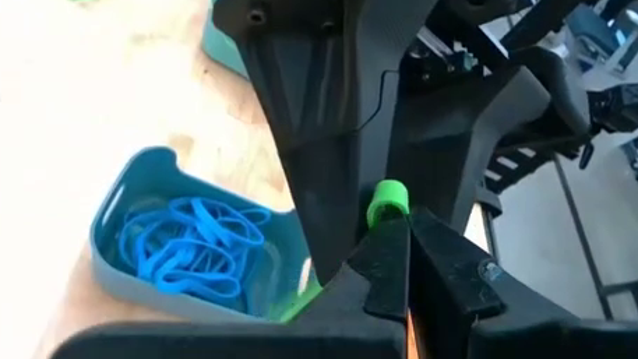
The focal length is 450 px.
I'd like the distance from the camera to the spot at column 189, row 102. 45.5 centimeters.
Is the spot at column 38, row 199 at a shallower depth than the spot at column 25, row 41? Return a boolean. True
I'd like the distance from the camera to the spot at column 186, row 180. 36.8 centimeters.
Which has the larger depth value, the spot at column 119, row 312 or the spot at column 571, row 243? The spot at column 571, row 243.
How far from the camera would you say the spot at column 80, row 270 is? 33.2 centimeters.
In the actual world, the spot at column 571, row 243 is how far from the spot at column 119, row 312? 246.0 centimeters.
